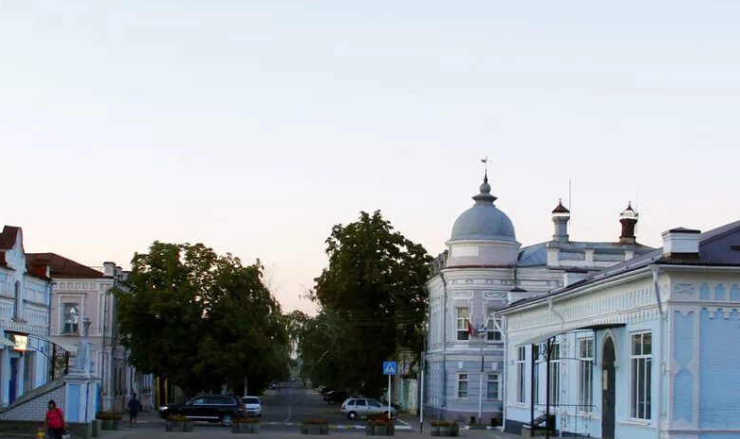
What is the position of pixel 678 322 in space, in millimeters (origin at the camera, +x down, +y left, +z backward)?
(2592, -7737, -30692)

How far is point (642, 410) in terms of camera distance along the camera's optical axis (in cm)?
3293

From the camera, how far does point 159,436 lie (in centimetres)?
4525

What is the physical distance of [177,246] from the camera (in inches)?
2364

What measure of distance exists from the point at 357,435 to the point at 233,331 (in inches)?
489

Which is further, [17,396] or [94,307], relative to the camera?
[94,307]

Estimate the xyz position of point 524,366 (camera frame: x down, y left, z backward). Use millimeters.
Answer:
(5688, -5952, -46978)

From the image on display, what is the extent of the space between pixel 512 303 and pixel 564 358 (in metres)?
9.11

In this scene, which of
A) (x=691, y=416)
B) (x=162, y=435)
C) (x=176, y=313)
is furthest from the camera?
(x=176, y=313)

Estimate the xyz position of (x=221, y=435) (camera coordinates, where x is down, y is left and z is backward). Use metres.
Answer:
(8.33, 5.73, -46.63)

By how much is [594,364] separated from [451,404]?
2752cm

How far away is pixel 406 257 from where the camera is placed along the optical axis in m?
70.7

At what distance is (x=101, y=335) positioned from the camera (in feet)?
235

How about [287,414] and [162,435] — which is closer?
[162,435]

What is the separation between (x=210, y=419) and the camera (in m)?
55.4

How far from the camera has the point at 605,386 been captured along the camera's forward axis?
120 ft

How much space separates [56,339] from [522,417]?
112 ft

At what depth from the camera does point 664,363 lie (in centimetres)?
3062

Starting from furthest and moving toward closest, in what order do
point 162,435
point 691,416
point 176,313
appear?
point 176,313
point 162,435
point 691,416

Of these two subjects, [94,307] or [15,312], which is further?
[94,307]

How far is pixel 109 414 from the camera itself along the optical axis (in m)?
48.8

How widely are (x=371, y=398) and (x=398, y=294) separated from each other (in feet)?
21.1

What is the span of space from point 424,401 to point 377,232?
32.8 ft
